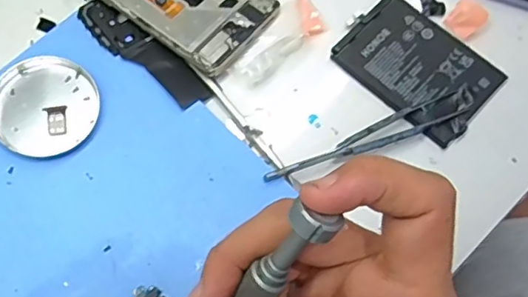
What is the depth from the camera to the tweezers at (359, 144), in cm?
33.1
